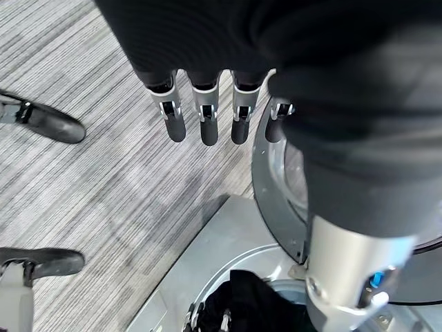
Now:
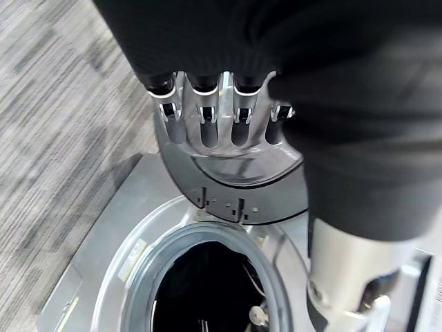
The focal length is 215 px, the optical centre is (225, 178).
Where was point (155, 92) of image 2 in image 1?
on the gripper
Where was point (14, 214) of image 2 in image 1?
[126, 235]
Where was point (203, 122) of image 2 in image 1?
on the gripper
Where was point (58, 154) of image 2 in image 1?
[166, 189]
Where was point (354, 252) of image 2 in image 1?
on the gripper
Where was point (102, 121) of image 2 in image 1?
[201, 164]
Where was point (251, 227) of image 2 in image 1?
hidden
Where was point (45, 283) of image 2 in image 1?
[134, 303]
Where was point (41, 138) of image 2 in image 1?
[157, 175]
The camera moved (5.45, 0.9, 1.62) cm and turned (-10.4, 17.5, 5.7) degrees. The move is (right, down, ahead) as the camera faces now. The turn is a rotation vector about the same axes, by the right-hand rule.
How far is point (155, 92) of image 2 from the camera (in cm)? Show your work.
Same point in image 1: it moves with the camera, so can't triangulate
Depth ≈ 12.1 cm
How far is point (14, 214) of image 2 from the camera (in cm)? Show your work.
Same point in image 1: (126, 235)
Lens distortion: small
Without the rotation = (126, 235) rotated by (10.4, -17.5, -5.7) degrees = (43, 217)
Parallax in x = 43 - 14 = 29 px
Pixels from centre = 43 - 225 = -182 px
Depth = (focal length · move right - pixels from centre · move ahead) / parallax = (215 · 5.45 - (-182) · 1.62) / 29 = (1171.75 - (-294.84)) / 29 = 1466.59 / 29 = 50.6 cm
